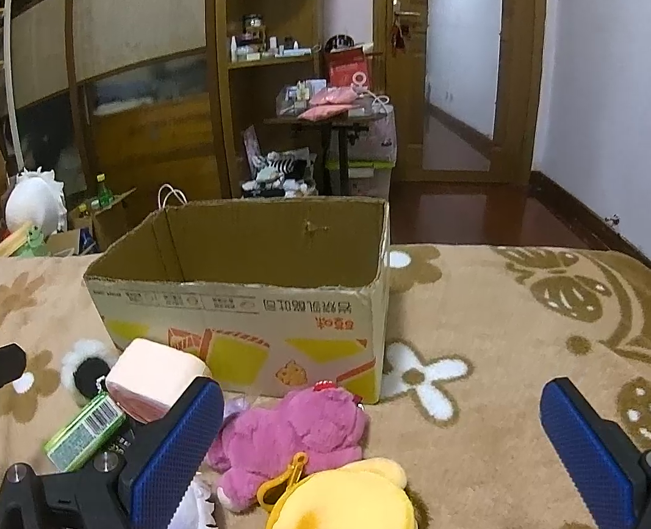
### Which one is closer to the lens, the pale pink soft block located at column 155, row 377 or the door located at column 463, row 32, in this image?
the pale pink soft block

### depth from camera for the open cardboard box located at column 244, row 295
238 mm

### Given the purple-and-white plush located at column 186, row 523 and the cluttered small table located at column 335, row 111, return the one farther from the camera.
the cluttered small table

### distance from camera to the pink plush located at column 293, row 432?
223 mm

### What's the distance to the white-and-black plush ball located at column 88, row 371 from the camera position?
273 mm

